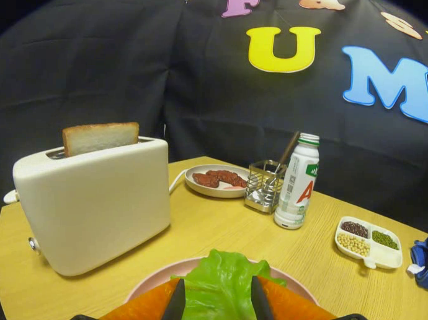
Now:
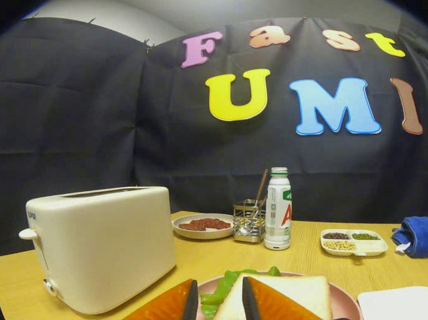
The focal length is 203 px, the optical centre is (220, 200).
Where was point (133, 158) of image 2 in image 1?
[163, 97]
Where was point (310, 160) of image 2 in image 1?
[352, 131]
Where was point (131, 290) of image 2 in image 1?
[111, 253]
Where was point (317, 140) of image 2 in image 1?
[365, 112]
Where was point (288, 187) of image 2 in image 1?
[315, 161]
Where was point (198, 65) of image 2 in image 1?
[240, 16]
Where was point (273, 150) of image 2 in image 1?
[313, 110]
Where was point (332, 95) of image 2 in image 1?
[390, 70]
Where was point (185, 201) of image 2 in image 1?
[210, 145]
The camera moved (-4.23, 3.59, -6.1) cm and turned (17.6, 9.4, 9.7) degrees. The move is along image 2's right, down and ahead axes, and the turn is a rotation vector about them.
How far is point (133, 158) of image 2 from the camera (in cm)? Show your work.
In image 1: (163, 97)
Lens distortion: too large to triangulate
Estimated depth ≈ 112.0 cm
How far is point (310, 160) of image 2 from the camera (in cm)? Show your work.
In image 1: (352, 131)
Lens distortion: too large to triangulate
Estimated depth ≈ 73.2 cm
